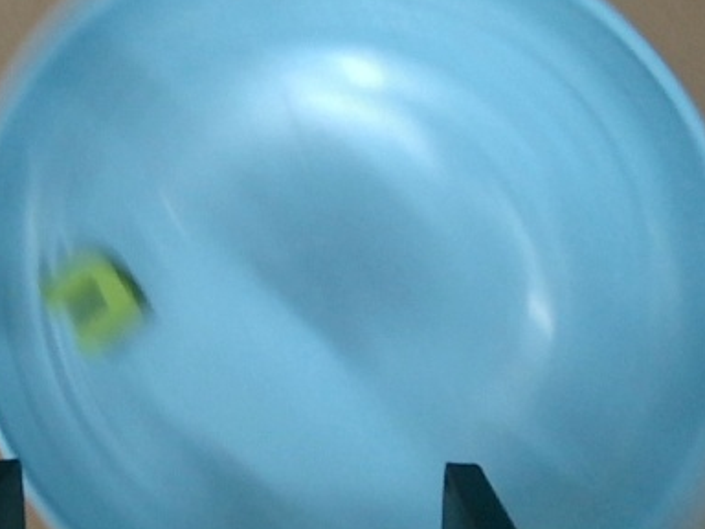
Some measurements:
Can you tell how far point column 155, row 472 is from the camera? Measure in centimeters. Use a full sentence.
From the look of it, point column 155, row 472 is 21.2 cm from the camera.
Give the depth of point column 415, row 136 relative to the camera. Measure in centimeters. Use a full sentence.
In camera coordinates, point column 415, row 136 has a depth of 18.5 cm.
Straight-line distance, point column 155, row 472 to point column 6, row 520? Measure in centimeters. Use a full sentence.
A string stretched from point column 155, row 472 to point column 6, row 520 would measure 7.5 cm.
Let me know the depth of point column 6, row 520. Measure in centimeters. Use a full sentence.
Point column 6, row 520 has a depth from the camera of 13.8 cm.
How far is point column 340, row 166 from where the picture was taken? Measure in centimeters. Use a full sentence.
The distance between the lens and point column 340, row 166 is 18.9 cm.
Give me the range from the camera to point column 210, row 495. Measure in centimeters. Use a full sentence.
The scene depth at point column 210, row 495 is 21.2 cm.
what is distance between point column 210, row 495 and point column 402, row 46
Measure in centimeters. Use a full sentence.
The Euclidean distance from point column 210, row 495 to point column 402, row 46 measures 13.9 cm.
